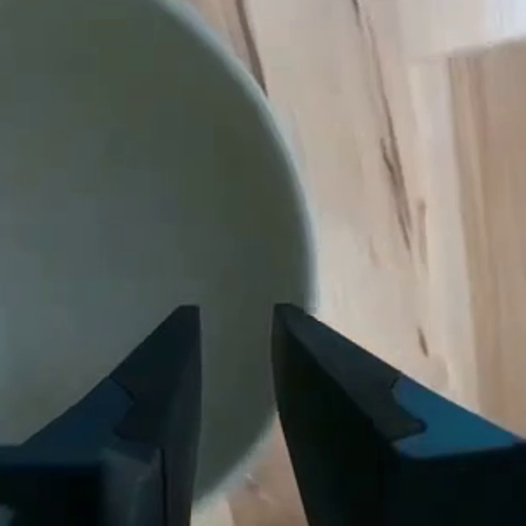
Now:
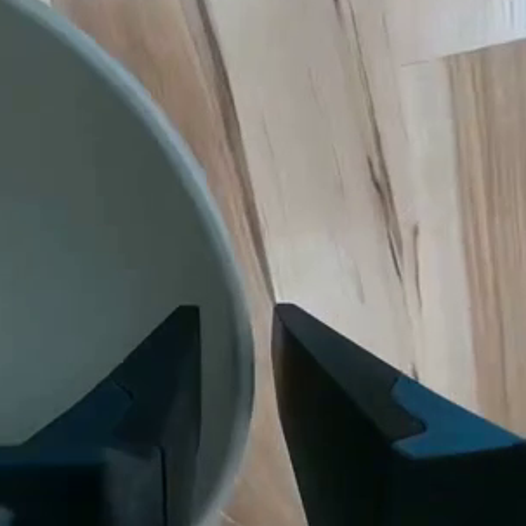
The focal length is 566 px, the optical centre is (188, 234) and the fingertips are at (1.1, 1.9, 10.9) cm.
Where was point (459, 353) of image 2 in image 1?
[459, 318]
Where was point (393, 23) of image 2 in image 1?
[402, 24]
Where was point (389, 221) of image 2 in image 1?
[399, 196]
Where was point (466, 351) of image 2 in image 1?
[465, 316]
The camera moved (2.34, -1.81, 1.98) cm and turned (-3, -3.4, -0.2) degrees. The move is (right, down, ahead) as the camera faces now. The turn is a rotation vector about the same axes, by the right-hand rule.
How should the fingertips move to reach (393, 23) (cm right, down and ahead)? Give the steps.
Same point in image 1: (402, 24)
Lens distortion: small
With the camera's turn undone = (402, 24) rotated by (3, 3.4, 0.2) degrees = (447, -15)
Shift in x = 447 − 393 = 54 px
Pixels from centre = 447 − 188 = 259 px
Depth = (focal length × move right − pixels from centre × move ahead) / shift = (566 × 2.34 − 259 × 1.98) / 54 = (1324.44 − 512.82) / 54 = 811.62 / 54 = 15.0 cm
Right of the camera = (x − centre x) × depth / focal length = (393 − 188) × 15.0 / 566 = 5.4 cm
Down from the camera = (y − centre y) × depth / focal length = (23 − 234) × 15.0 / 566 = -5.6 cm
Offset = (right, down, depth) − fingertips = (5.4, -5.6, 15.0) − (1.1, 1.9, 10.9) = (4.3, -7.5, 4.1) cm
Between the fingers? no
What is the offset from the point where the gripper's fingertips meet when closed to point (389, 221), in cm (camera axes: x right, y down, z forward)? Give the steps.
Same point in image 1: (399, 196)
Lens distortion: small
With the camera's turn undone = (399, 196) rotated by (3, 3.4, 0.2) degrees = (440, 166)
Shift in y = 166 − 221 = -55 px
Pixels from centre = 166 − 234 = -68 px
Depth = (focal length × move down − pixels from centre × move ahead) / shift = (566 × (-1.81) − (-68) × 1.98) / (-55) = (-1024.46 − (-134.64)) / (-55) = -889.82 / (-55) = 16.2 cm
Right of the camera = (x − centre x) × depth / focal length = (389 − 188) × 16.2 / 566 = 5.8 cm
Down from the camera = (y − centre y) × depth / focal length = (221 − 234) × 16.2 / 566 = -0.4 cm
Offset = (right, down, depth) − fingertips = (5.8, -0.4, 16.2) − (1.1, 1.9, 10.9) = (4.7, -2.3, 5.3) cm
Between the fingers? no
